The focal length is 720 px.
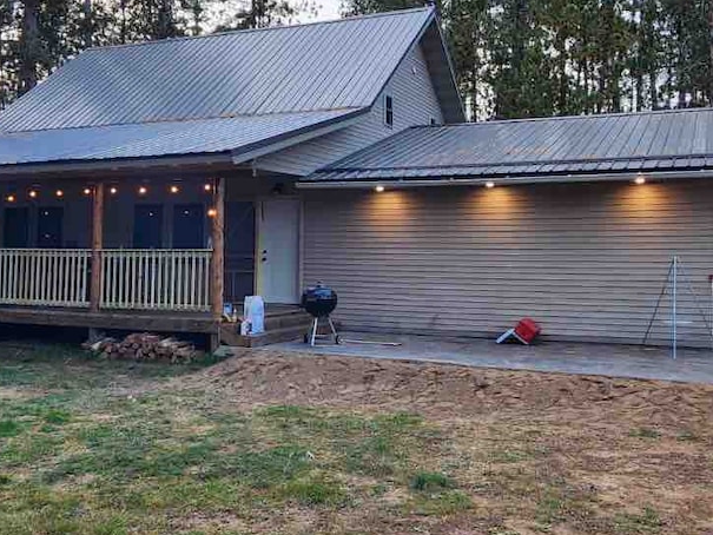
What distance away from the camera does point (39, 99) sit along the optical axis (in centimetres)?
1633

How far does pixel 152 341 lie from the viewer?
33.4 ft

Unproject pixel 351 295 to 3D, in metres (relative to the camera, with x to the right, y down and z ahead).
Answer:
(-0.06, 0.43, 11.92)

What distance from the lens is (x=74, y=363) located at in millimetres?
9859

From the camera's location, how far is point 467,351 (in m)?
9.44

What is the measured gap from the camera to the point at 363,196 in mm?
11804

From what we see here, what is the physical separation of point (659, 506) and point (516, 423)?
6.86 feet

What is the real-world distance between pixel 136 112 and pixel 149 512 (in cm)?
1188

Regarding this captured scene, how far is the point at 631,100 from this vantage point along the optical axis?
2241cm

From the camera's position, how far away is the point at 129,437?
5.93 m

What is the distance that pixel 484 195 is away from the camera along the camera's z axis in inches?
426

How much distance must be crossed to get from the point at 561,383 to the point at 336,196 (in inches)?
224

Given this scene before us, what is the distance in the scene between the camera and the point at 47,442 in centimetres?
577

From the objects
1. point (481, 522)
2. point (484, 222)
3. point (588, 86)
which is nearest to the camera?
point (481, 522)

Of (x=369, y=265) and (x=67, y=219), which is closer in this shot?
(x=369, y=265)

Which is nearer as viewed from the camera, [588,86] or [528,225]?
[528,225]

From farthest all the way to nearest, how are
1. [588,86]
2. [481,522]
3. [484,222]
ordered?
[588,86] > [484,222] > [481,522]

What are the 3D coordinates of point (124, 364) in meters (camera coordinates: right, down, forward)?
(-3.04, 1.25, 9.75)

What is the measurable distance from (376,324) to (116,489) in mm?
7314

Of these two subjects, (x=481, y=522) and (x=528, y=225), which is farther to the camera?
(x=528, y=225)

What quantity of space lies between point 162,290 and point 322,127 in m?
3.36

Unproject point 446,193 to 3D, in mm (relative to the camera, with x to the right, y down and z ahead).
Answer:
(1415, -1167, 11118)

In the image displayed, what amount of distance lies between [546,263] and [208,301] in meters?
4.91
